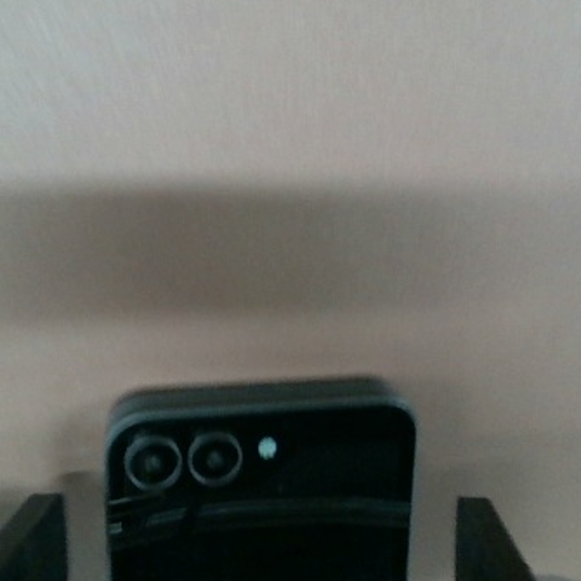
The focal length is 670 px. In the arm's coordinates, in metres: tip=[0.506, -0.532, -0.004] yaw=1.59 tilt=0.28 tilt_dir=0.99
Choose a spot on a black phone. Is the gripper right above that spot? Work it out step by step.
Black phone: pixel (257, 498)
Spot straight below the gripper: (261, 513)
Gap right in the picture ≈ -0.002 m
Gap up in the picture ≈ 0.011 m
Picture right, in the arm's axes = (cos(yaw), sin(yaw)) = (cos(1.59), sin(1.59)) = (-0.019, 1.000)
Picture up, in the arm's axes = (-sin(yaw), cos(yaw)) = (-1.000, -0.019)
Move = gap right × picture right + gap up × picture up = -0.002 × (-0.019, 1.000) + 0.011 × (-1.000, -0.019) = (-0.011, -0.002) m
Goal = tip + move = (0.506, -0.532) + (-0.011, -0.002) = (0.495, -0.534) m
Length of the move = √((-0.011)² + (-0.002)²) = 0.011 m
Lined up (within 0.02 m)? 0.011 < 0.02, so yes
